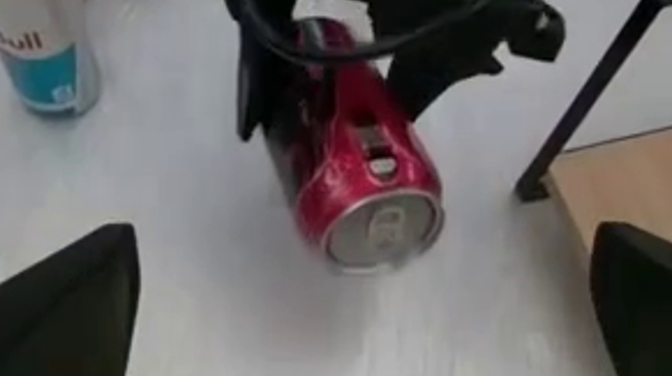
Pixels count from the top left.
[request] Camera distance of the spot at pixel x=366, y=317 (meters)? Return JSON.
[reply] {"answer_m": 0.418}
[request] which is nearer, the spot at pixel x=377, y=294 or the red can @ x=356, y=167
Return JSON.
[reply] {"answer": "red can @ x=356, y=167"}
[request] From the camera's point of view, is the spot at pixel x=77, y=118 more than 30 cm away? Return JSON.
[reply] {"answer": true}
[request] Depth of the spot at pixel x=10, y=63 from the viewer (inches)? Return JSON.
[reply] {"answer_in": 15.6}
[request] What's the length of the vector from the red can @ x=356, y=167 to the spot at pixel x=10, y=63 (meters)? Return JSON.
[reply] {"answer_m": 0.215}
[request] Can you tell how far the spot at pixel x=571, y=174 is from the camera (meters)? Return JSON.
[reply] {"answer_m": 0.421}
